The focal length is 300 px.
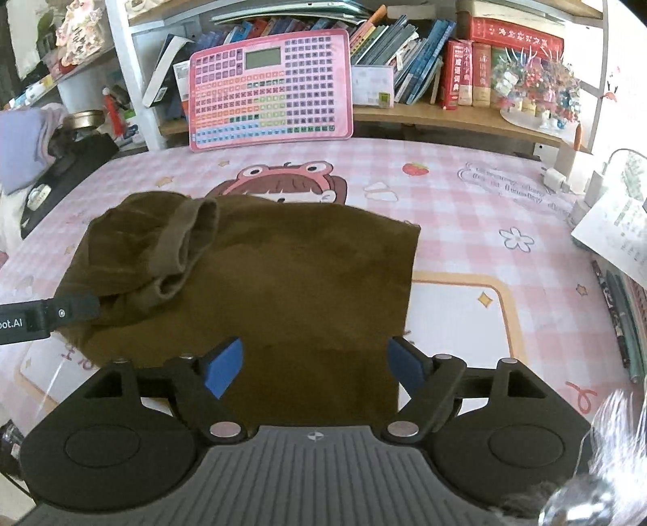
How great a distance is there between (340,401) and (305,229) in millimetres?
162

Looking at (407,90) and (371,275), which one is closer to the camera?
(371,275)

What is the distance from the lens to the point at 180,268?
0.236 meters

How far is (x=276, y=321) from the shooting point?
20.9 cm

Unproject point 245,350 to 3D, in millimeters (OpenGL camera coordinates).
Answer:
(-47, -54, -199)

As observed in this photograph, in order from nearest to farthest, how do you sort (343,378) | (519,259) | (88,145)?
(343,378) < (519,259) < (88,145)

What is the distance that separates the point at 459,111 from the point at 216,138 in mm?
458

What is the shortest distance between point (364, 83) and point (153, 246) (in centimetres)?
44.0

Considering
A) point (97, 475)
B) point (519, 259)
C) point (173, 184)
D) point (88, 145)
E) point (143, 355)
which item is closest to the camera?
point (97, 475)

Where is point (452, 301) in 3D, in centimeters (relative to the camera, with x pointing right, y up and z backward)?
(11.4, -2.5, -23.0)

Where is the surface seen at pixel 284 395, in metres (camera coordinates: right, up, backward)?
(-0.018, -0.077, -0.175)

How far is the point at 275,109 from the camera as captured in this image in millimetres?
470

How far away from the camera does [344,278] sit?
23.9cm

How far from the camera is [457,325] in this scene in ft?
0.700

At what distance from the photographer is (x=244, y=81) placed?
458 mm

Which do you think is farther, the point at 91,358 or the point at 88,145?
the point at 88,145

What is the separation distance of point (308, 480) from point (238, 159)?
0.492 metres

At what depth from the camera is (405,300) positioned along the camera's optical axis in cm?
21.7

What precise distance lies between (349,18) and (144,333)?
0.539 meters

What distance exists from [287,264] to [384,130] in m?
0.391

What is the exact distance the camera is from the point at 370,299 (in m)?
0.222

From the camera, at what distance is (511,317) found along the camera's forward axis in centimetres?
21.0
